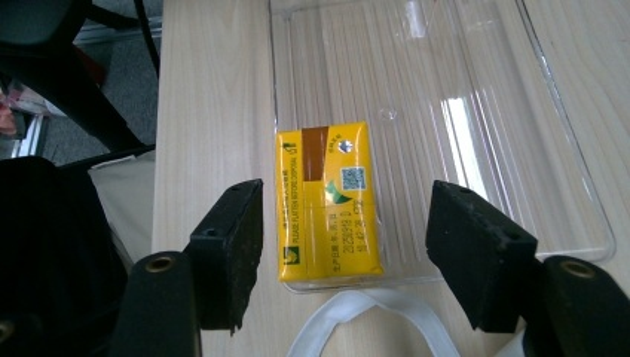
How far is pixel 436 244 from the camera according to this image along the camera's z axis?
97 millimetres

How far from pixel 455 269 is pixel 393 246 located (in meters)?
0.148

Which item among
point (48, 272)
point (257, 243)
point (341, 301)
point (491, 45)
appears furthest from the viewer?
point (48, 272)

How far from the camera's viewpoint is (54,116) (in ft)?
3.613

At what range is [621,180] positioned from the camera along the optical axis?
22.8 cm

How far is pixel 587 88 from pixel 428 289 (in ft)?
0.668

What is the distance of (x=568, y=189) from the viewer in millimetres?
230

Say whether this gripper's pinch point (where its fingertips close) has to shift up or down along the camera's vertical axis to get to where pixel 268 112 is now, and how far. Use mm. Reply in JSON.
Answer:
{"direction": "up", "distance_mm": 63}

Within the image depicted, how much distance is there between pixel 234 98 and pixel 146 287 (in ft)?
0.806

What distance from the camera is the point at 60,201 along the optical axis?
0.343 meters

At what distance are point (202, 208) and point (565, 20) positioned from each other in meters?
0.342

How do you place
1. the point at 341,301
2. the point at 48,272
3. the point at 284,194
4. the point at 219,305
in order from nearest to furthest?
the point at 219,305, the point at 284,194, the point at 341,301, the point at 48,272

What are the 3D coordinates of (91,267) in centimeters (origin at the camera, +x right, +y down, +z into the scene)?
(-22.4, 8.9, 32.2)

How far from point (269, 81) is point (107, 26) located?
1158 mm

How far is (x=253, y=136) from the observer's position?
0.884 feet

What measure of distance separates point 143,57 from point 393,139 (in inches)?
46.27

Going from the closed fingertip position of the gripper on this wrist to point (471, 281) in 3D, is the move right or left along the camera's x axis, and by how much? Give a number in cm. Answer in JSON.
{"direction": "right", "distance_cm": 2.9}

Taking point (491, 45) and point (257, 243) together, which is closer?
point (257, 243)

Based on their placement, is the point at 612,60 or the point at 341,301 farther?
the point at 612,60

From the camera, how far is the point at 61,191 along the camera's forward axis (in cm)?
35.4

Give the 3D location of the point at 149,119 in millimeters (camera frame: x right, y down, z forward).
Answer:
(-541, -192, 1054)

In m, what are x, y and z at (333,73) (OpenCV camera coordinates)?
(0.017, -0.091, 0.281)

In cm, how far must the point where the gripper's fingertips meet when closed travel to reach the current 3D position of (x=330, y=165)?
2.4

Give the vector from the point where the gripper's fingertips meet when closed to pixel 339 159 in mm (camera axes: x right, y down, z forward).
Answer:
(1, -14, 21)

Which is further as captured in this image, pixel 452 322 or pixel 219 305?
pixel 452 322

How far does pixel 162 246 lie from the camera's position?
248mm

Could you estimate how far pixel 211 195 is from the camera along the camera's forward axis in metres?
0.257
